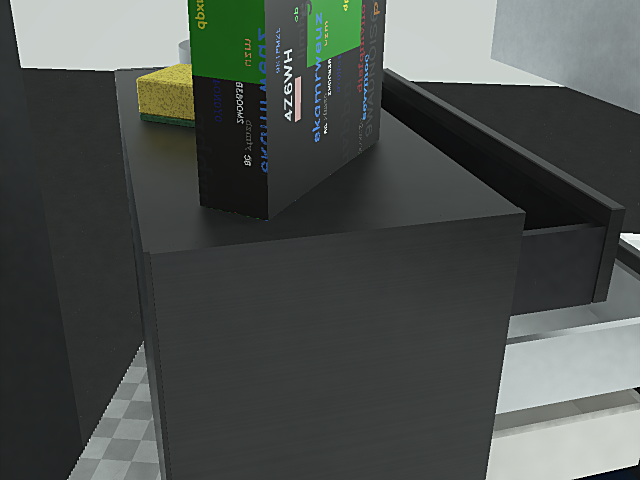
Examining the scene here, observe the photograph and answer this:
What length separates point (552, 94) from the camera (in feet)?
16.36

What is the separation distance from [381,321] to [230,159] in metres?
0.15

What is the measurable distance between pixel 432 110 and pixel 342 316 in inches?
15.07

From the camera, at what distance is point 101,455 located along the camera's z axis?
797 millimetres

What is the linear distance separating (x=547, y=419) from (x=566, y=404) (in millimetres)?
35

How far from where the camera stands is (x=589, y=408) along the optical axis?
702 millimetres

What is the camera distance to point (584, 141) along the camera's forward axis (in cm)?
403.2

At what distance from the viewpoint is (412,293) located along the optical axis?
480mm

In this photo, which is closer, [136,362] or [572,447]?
[572,447]

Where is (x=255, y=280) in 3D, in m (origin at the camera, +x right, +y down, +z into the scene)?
(-0.040, 0.025, 0.442)

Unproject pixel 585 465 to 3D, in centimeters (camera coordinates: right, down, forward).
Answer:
(23.3, 19.8, 63.3)

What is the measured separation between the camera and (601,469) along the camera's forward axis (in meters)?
0.64

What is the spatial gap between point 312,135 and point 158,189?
115mm

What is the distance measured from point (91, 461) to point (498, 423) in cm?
43.7

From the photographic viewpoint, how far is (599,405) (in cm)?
68.6

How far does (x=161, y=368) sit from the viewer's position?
45.0 cm

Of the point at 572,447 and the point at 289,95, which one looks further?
the point at 572,447

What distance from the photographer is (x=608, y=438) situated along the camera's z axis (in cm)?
62.6

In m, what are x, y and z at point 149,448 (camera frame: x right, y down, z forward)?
(-0.191, 0.234, 0.808)

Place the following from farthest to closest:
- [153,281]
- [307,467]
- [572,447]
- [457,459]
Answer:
1. [572,447]
2. [457,459]
3. [307,467]
4. [153,281]

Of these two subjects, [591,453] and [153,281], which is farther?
[591,453]

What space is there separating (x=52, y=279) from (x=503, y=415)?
3.553 ft

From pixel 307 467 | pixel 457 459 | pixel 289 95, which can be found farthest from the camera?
pixel 457 459
